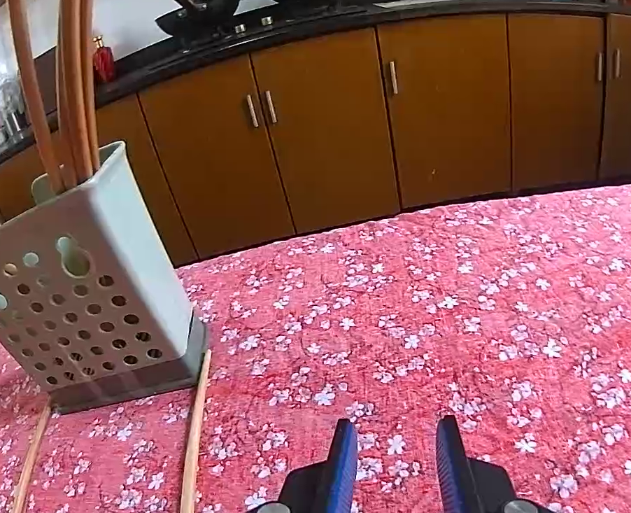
> Depth reading at the spot at (612, 232)?
29.4 cm
> Estimate the depth separation of the spot at (178, 265) relative to the spot at (250, 465).
143.7 cm
> What's the depth of the spot at (463, 324) in this frame?
25.2 cm
> How far from the camera would you say the holder at (75, 302) is?
22.2 cm
> Estimate, in the real 3D scene, the distance from the holder at (75, 302) to the spot at (324, 305).
16.5 cm
> Please verify whether the lens is less than 300 cm from the spot at (627, 140).
yes
